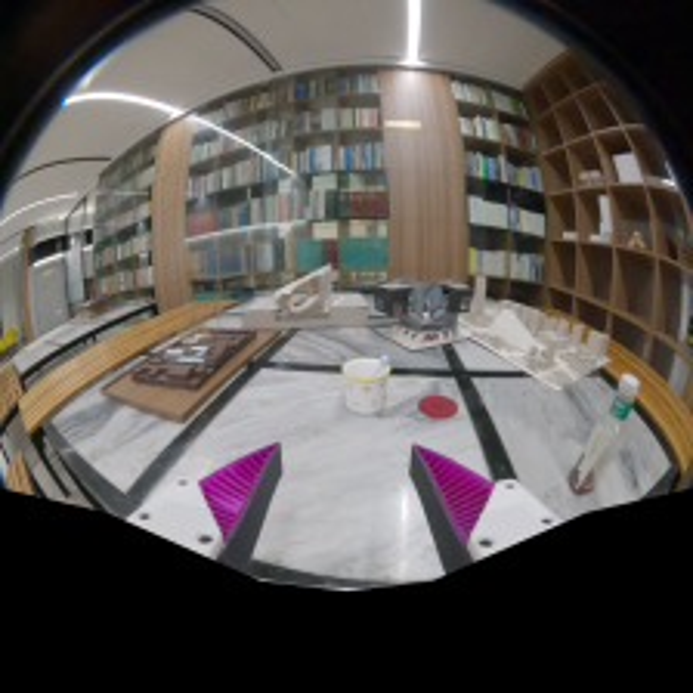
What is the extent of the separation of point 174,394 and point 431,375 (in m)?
0.681

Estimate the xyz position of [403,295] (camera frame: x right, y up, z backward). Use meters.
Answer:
(0.201, 0.178, -0.933)

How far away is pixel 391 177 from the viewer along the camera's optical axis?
210.2 cm

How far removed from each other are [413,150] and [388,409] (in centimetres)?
245.9

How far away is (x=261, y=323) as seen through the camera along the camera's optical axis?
1105mm

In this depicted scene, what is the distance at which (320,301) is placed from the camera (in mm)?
1109

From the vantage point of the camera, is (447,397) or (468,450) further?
(447,397)

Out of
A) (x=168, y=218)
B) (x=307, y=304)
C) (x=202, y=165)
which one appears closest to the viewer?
(x=307, y=304)

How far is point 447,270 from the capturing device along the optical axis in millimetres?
2310

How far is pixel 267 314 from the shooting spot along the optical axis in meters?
1.096

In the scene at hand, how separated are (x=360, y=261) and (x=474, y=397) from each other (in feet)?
6.816

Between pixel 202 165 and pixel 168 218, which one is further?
pixel 168 218

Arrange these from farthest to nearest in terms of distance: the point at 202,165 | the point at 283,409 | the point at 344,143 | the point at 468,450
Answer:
the point at 202,165
the point at 344,143
the point at 283,409
the point at 468,450

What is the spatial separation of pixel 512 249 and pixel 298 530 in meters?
2.824

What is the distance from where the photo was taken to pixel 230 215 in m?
2.426

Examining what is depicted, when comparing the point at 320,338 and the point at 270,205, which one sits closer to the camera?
the point at 320,338

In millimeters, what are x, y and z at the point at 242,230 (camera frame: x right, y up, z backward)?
(-1074, 1191, -2473)

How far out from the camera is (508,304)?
1244 millimetres

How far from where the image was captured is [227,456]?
42.1cm

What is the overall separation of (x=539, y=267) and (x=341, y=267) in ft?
6.823

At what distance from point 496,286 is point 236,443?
9.202 feet

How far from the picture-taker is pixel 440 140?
187.7 cm

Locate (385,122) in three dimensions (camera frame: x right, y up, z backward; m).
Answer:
(0.366, 2.134, -1.885)
